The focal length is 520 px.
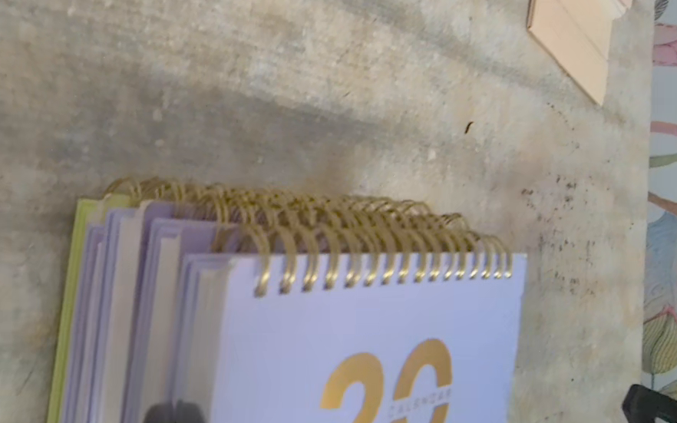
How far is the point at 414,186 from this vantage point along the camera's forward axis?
0.982 feet

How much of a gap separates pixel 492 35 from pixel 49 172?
30.1 cm

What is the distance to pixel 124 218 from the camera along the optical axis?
0.123 m

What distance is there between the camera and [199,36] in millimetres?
177

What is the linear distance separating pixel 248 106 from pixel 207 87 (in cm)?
2.2

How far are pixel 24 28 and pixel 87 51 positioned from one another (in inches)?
0.82

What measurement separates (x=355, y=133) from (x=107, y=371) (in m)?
0.165

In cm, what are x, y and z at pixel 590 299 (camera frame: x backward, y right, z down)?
(-53.4, 19.9, 6.5)

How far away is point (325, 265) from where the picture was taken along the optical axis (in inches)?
5.22

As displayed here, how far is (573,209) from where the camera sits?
0.491m

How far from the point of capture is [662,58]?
28.59 inches

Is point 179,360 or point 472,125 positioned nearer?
point 179,360

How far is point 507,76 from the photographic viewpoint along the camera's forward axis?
0.382m

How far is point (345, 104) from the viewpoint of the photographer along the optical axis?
24.8 cm

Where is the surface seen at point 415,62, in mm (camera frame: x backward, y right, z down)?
(-293, 38, -75)

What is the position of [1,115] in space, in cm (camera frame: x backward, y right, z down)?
(-12.4, -9.3, -2.4)

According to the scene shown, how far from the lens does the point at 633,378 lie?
0.645 metres

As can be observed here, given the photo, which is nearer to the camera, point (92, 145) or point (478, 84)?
point (92, 145)

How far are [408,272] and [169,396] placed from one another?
0.078 meters

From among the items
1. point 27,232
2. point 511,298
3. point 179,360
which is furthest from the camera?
point 511,298

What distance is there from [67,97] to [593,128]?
0.476 metres

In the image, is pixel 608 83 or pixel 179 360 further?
pixel 608 83

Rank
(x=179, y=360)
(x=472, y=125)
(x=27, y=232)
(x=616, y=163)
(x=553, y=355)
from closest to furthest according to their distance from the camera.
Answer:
(x=179, y=360) → (x=27, y=232) → (x=472, y=125) → (x=553, y=355) → (x=616, y=163)
